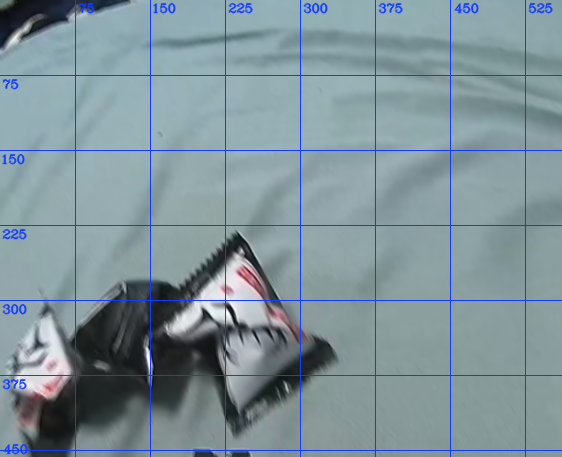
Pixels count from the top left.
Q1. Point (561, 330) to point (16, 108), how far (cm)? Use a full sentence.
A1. In the real scene, point (561, 330) and point (16, 108) are separated by 56.1 centimetres, point to point.

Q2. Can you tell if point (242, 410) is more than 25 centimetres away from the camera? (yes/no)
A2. no

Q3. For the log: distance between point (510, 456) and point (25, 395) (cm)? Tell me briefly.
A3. The straight-line distance between point (510, 456) and point (25, 395) is 19.9 centimetres.

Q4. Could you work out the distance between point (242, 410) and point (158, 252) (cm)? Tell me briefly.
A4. Between point (242, 410) and point (158, 252), the distance is 11.0 centimetres.

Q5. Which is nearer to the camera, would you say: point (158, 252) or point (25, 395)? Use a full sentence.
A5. In the comparison between point (158, 252) and point (25, 395), the closer to the camera is point (25, 395).

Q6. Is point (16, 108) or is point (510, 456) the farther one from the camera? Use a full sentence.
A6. In this photo, of point (16, 108) and point (510, 456), the more distant one is point (16, 108).

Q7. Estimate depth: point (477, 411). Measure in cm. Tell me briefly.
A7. Measured from the camera, point (477, 411) is 16.1 centimetres away.

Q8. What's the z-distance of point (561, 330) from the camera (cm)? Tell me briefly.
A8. The camera's distance to point (561, 330) comes out to 17.9 centimetres.

